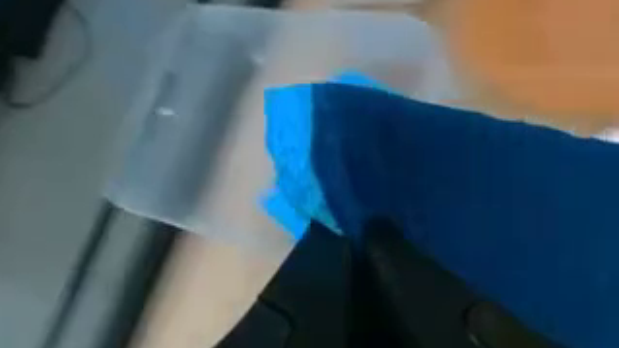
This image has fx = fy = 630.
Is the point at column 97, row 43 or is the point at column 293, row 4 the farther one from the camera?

the point at column 97, row 43

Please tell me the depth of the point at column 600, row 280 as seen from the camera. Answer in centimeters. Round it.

13 cm

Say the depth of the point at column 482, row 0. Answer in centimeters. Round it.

39 cm

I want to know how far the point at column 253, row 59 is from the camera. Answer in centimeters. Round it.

45 cm

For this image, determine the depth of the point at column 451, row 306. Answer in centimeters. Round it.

7 cm

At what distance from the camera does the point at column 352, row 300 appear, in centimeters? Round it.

8 cm

